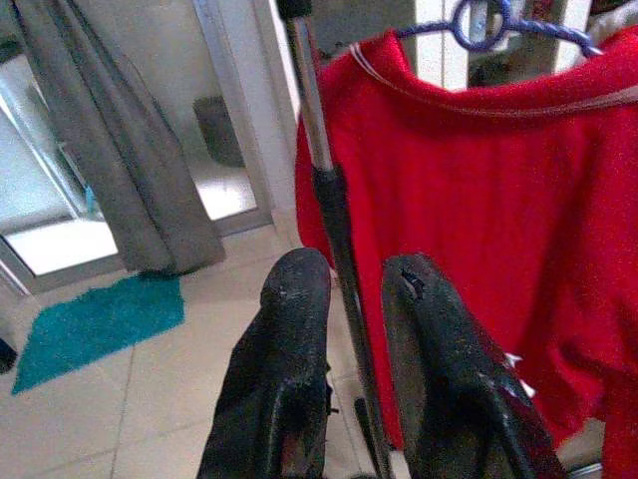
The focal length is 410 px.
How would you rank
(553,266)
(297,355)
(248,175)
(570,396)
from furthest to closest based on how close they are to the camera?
(248,175) → (570,396) → (553,266) → (297,355)

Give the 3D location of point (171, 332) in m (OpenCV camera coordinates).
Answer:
(-0.426, 0.256, 1.147)

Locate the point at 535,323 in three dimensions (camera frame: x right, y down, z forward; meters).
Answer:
(0.220, 0.084, 0.416)

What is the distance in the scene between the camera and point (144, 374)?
1.057 metres

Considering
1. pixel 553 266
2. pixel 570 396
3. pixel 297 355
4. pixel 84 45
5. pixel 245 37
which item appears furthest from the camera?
pixel 245 37

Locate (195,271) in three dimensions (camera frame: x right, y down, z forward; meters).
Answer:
(-0.413, 0.096, 1.323)

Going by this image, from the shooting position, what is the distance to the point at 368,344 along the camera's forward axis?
48.2 centimetres

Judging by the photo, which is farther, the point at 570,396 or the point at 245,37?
the point at 245,37

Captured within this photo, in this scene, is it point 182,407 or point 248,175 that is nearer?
point 182,407

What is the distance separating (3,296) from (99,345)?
17.37 inches

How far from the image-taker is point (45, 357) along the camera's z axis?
1.148m

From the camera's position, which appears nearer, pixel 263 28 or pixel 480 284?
pixel 480 284

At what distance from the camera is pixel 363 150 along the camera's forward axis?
0.413m

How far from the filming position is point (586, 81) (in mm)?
271

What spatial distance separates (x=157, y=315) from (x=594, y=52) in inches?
47.46

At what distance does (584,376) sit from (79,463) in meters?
1.008

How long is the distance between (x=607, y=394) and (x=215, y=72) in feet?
3.724

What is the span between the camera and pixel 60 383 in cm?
107.3

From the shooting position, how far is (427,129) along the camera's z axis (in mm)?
364

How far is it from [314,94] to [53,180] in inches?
51.54

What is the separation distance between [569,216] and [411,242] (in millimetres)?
153

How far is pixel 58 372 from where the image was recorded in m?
1.100

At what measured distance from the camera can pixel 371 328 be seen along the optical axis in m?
0.530
